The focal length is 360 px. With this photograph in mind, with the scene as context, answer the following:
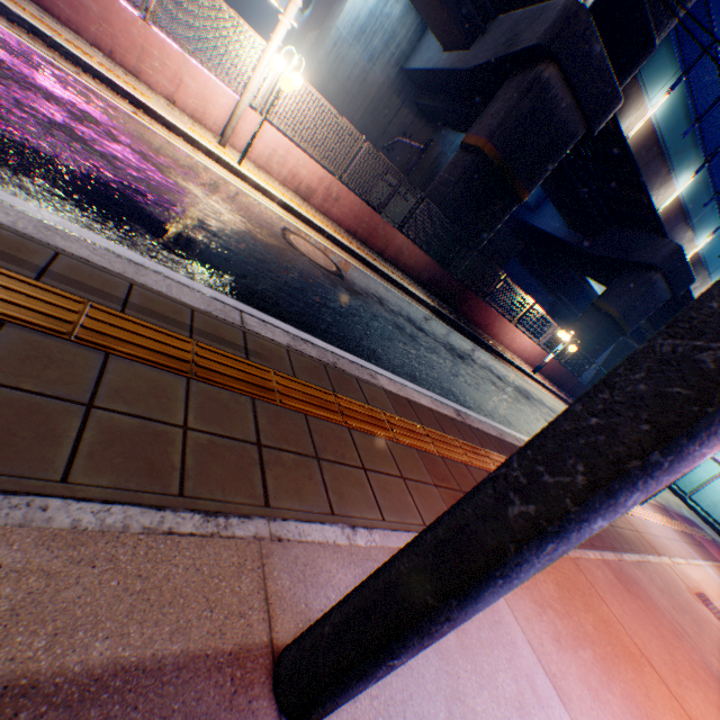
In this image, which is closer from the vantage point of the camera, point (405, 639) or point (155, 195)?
point (405, 639)

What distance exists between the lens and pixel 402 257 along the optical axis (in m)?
12.2

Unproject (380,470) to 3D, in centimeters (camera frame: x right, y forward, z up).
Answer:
(13, 223, -69)

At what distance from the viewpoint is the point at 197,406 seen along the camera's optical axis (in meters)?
1.66

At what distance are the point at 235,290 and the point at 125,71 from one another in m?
7.63

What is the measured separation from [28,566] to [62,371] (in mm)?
723

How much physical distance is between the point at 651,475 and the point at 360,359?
356cm

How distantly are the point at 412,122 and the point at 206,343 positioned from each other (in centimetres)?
2255

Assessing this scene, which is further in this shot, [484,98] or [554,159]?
[484,98]

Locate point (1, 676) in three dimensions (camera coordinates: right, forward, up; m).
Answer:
(-0.74, 0.74, -0.65)

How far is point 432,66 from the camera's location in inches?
628

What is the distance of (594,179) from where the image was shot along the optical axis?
19.3 metres

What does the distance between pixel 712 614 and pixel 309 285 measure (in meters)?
6.83

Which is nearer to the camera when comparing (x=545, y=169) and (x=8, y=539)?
(x=8, y=539)

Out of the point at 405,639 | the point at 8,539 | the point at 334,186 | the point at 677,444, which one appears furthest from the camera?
the point at 334,186

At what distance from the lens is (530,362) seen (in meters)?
18.1

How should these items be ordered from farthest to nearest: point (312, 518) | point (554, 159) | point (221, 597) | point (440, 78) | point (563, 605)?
point (440, 78), point (554, 159), point (563, 605), point (312, 518), point (221, 597)

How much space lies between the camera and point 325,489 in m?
1.79

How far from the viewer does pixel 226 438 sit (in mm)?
1629

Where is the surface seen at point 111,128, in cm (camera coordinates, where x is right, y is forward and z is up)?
(-328, 476, 306)

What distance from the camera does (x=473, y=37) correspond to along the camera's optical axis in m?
13.9

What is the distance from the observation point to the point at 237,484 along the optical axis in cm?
148

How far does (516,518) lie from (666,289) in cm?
2673
